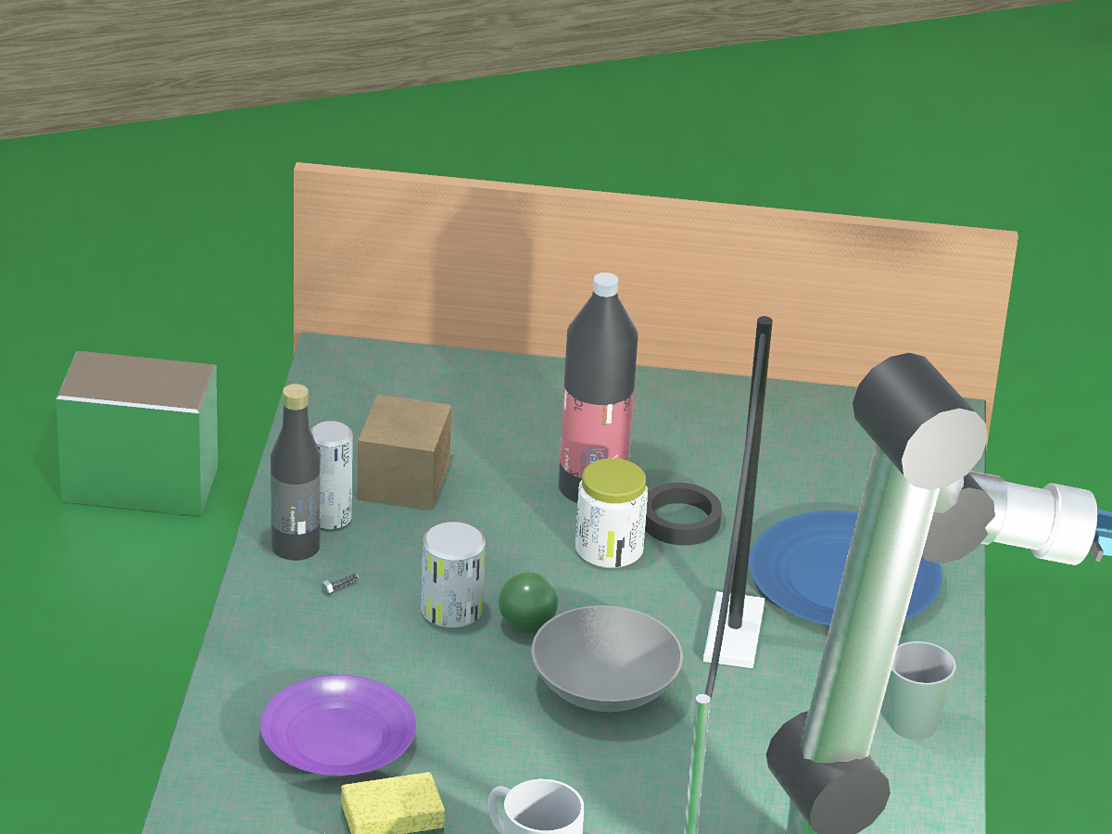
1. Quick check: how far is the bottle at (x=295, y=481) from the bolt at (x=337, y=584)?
Taking depth into account, the bottle at (x=295, y=481) and the bolt at (x=337, y=584) are 0.4 feet apart.
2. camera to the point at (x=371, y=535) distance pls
In camera coordinates, the point at (x=371, y=535) has a depth of 13.1 feet.
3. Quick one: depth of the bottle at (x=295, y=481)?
The bottle at (x=295, y=481) is at a depth of 12.8 feet.
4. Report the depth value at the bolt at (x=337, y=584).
Relative to the camera, the bolt at (x=337, y=584) sits at a depth of 12.8 feet.
